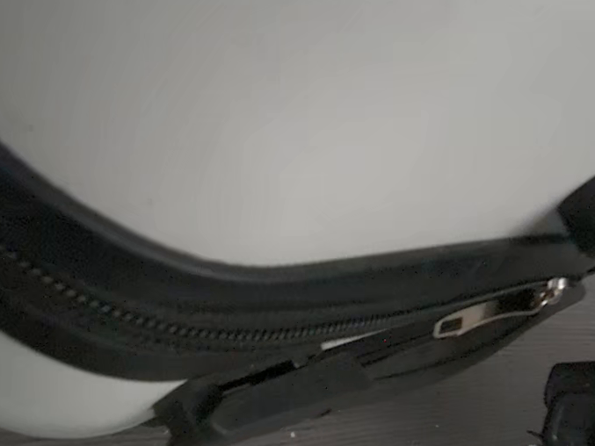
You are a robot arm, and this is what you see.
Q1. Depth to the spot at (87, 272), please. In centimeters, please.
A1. 8.8 centimeters

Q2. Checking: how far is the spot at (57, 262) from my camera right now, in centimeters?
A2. 8.7 centimeters

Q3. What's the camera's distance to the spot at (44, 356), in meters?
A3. 0.109 meters

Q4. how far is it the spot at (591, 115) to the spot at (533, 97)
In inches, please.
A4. 0.6 inches

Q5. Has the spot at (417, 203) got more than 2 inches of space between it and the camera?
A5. yep

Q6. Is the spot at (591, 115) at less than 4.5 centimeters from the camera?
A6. nope

